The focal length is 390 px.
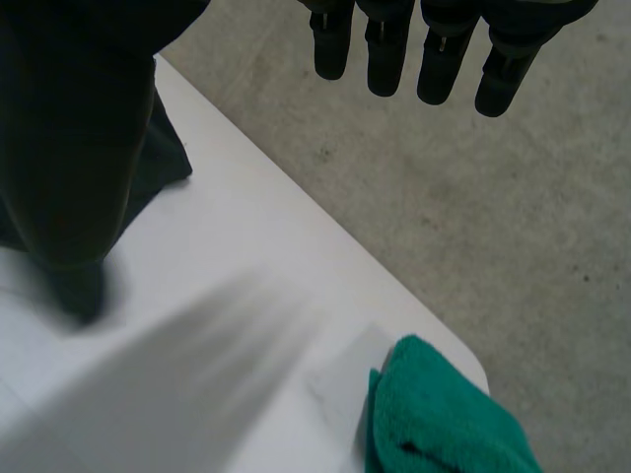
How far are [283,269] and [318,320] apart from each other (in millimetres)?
70

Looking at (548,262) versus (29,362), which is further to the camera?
(548,262)

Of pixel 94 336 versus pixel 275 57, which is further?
pixel 275 57

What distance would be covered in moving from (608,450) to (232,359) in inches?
27.33

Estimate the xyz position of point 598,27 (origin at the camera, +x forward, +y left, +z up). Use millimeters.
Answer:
(514, -383, 276)

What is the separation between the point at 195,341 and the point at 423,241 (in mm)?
465

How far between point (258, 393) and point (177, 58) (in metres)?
0.652

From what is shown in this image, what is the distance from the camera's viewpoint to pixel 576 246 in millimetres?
580

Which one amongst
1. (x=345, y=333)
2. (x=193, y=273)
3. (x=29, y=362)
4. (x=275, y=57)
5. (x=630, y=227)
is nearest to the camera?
(x=29, y=362)

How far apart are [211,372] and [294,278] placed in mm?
181

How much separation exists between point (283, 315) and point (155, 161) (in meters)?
0.191

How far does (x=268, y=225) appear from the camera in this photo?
1.608ft

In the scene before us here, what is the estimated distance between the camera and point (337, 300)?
18.31 inches

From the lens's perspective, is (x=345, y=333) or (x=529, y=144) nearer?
(x=345, y=333)

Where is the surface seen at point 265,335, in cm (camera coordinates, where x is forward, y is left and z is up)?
(32.9, 3.9, -8.7)

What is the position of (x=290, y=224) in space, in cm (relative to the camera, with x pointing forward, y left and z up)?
(53.7, 3.0, 1.3)

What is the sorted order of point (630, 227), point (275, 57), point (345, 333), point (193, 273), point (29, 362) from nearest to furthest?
point (29, 362)
point (193, 273)
point (345, 333)
point (630, 227)
point (275, 57)

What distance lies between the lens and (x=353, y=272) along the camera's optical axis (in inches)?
22.16

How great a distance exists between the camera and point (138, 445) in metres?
0.200

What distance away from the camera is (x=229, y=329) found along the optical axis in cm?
30.6

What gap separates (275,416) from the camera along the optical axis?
0.273 meters

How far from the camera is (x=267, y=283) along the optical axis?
1.278 ft

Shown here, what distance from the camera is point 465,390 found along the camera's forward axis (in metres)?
0.371
